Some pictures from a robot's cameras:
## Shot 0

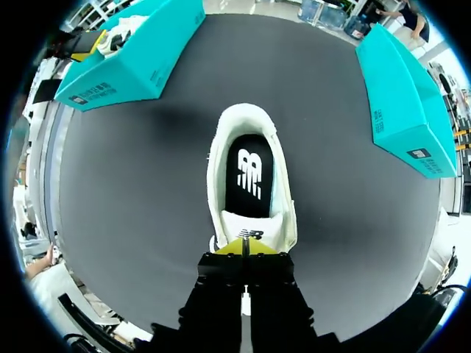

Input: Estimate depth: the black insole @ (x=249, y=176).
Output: Approximately 0.187m.
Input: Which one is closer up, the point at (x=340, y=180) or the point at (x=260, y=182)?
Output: The point at (x=260, y=182).
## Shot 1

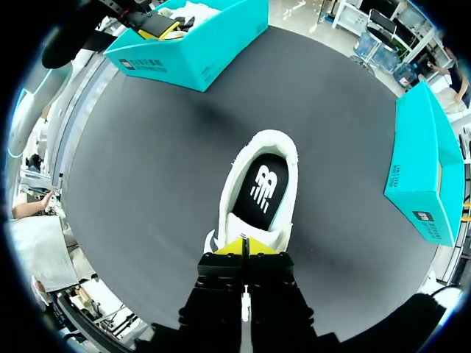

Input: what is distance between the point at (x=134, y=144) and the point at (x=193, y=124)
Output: Approximately 0.155m.
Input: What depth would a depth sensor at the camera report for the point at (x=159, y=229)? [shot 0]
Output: Approximately 0.228m.
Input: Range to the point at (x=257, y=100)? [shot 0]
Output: Approximately 0.229m.
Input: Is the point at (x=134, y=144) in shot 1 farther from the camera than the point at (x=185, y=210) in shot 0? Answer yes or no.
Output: Yes.
